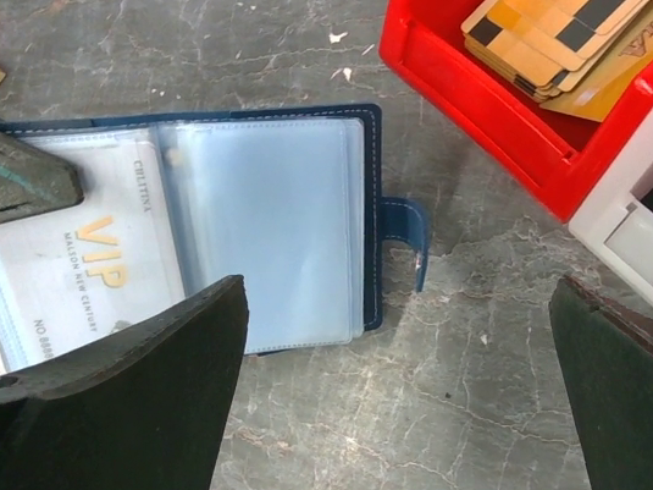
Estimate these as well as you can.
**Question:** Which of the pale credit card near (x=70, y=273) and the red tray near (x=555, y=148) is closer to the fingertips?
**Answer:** the red tray

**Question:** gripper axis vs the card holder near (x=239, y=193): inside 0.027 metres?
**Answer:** no

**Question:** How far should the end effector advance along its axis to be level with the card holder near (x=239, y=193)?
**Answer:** 0.048 metres

